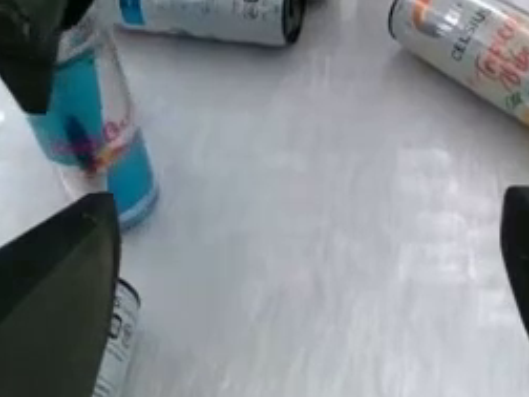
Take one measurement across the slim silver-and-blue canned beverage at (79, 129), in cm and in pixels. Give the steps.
Physical span ~ 4.9 cm
Edges: (40, 143), (132, 112)
Apparent span = sqrt((132 - 40)**2 + (143 - 112)**2) = 97 px
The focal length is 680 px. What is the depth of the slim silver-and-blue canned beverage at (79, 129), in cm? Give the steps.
Depth = focal length * physical span / apparent span = 680 * 4.9 / 97 = 34.4 cm
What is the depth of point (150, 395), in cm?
32.5
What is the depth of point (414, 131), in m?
0.420
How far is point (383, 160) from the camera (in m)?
0.408
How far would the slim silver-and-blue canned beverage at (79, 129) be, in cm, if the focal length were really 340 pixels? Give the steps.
Depth = focal length * physical span / apparent span = 340 * 4.9 / 97 = 17.2 cm
